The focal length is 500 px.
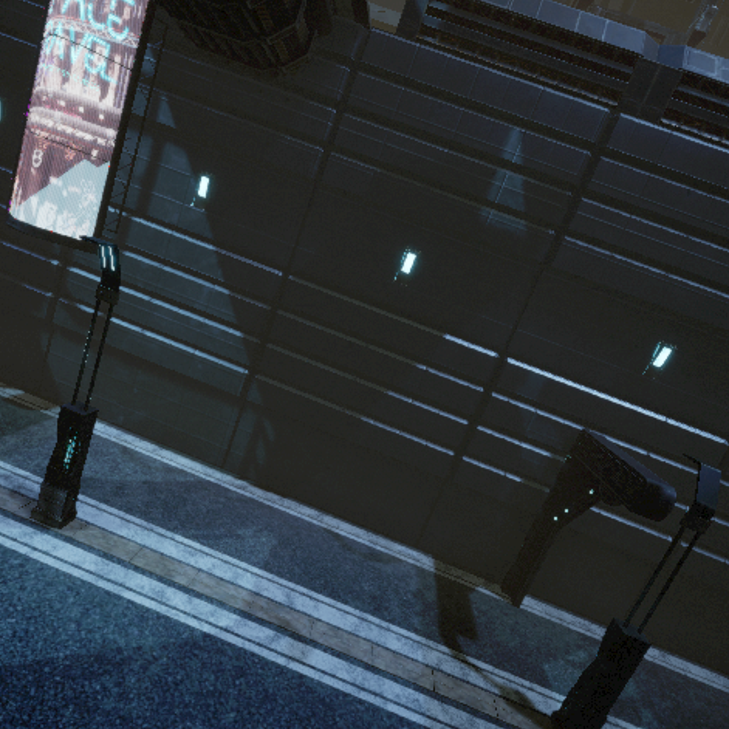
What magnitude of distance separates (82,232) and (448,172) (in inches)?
388

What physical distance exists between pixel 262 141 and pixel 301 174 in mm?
1252

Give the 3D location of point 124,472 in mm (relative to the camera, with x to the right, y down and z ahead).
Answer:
(-6060, 2747, 11975)

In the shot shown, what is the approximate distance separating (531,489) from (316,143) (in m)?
10.5

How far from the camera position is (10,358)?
14066 mm

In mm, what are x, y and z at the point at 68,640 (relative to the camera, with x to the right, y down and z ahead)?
(-4509, 4204, 7058)

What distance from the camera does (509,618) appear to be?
12.4m

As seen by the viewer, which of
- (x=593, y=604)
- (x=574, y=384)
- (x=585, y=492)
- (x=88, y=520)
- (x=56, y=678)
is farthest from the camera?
(x=593, y=604)

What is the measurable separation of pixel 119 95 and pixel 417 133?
759 centimetres

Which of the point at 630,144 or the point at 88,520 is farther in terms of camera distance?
the point at 630,144

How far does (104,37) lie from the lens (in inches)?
488

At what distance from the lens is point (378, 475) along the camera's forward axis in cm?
1376

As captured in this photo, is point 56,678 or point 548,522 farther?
point 548,522

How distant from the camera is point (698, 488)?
854cm

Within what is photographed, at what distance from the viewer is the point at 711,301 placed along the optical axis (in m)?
12.3

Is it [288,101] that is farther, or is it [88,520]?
[288,101]

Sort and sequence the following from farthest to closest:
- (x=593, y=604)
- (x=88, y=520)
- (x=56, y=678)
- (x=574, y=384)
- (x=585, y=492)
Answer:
(x=593, y=604)
(x=574, y=384)
(x=585, y=492)
(x=88, y=520)
(x=56, y=678)

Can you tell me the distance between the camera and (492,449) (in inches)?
520

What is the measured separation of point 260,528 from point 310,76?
11.0 metres

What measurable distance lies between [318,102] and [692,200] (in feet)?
29.6

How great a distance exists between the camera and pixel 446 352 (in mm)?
12924

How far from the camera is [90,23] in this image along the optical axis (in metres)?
12.4

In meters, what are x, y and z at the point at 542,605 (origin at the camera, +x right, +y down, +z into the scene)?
(4.85, 6.67, 13.63)
